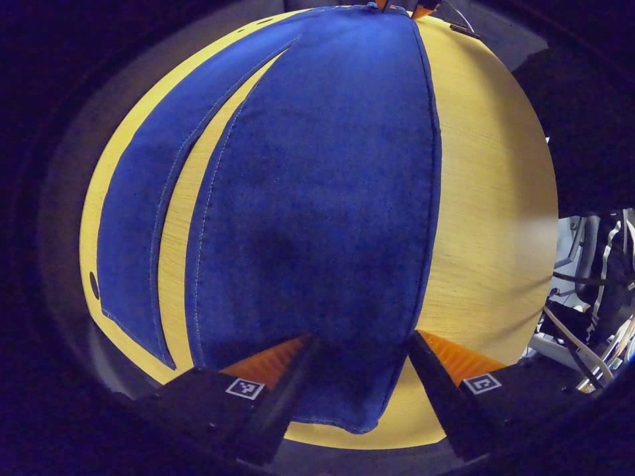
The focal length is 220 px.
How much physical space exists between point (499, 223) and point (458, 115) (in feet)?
0.396

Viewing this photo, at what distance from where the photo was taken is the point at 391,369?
12.3 cm

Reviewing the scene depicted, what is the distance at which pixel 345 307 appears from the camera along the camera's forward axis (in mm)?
131

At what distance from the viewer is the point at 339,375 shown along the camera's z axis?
0.126 m

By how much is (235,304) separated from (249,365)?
0.200 feet

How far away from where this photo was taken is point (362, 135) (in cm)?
13.9

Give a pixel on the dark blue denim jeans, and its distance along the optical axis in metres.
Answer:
[322, 219], 0.138 metres

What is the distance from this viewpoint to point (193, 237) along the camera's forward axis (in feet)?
0.508

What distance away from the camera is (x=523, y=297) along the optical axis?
0.350 ft

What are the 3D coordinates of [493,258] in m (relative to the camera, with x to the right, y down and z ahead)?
(0.130, 0.017, 0.117)

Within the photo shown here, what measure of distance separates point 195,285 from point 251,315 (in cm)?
5.6

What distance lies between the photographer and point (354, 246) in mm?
134

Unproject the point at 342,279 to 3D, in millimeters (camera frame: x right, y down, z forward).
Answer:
(16, 30, 133)

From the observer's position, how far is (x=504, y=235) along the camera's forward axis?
0.117 m

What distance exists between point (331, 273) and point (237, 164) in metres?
0.120
